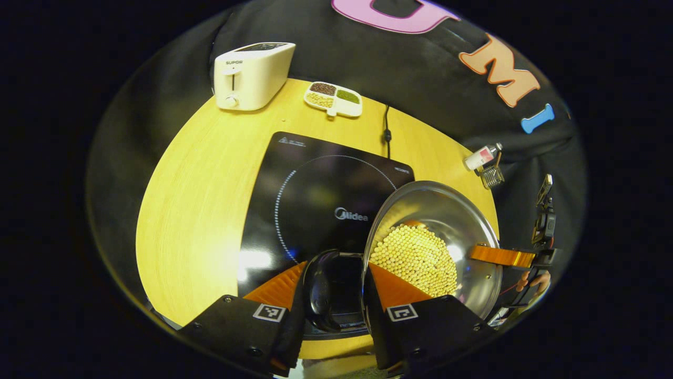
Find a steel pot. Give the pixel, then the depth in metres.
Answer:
(463,221), 0.213 metres

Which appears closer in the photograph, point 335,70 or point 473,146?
point 335,70

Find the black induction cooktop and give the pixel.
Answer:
(315, 195)

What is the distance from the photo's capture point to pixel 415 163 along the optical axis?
1.344ft

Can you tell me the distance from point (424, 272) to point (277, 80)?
0.498 meters

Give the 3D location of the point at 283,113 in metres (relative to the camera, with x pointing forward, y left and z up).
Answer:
(0.317, 0.116, 0.196)

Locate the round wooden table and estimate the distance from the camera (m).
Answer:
(200, 173), 0.199 m

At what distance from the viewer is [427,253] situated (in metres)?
0.205

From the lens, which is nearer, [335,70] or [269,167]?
[269,167]

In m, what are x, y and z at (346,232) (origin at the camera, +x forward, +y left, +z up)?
(0.209, -0.013, -0.059)

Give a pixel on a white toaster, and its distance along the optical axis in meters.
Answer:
(252,76), 0.193 meters

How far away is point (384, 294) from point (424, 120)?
63.4 cm

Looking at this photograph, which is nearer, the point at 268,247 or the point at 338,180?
the point at 268,247

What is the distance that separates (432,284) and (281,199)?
25.2 cm

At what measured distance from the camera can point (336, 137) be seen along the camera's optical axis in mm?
342

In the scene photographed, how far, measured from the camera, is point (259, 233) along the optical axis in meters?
0.171

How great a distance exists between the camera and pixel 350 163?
0.257 metres

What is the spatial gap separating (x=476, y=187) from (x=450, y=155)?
6.90 inches

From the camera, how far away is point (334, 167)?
24.3 cm

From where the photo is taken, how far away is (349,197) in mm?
232

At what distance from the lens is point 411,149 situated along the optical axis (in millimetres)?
430
